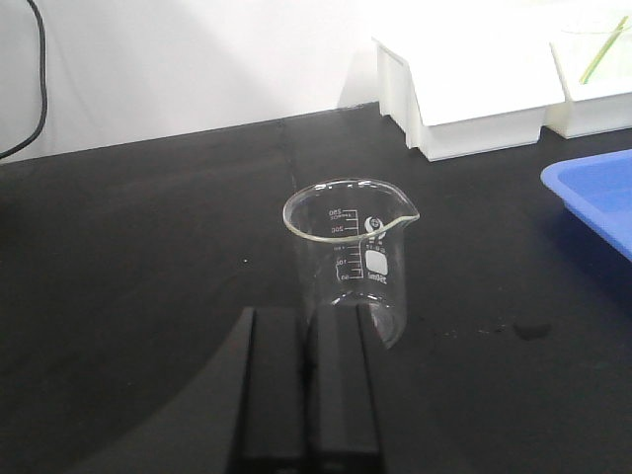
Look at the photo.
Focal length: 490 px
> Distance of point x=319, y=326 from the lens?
Somewhere near 9.7 centimeters.
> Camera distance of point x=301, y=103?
It's about 77.5 centimeters away.
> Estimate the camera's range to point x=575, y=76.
Roughly 52.7 centimeters.
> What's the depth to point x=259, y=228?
I'd estimate 48.5 centimeters.
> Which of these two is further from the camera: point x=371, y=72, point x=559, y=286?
Point x=371, y=72 is the farther one.
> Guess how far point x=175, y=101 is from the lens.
That's 74.9 centimeters.
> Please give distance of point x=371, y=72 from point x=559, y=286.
The distance is about 50.5 centimeters.
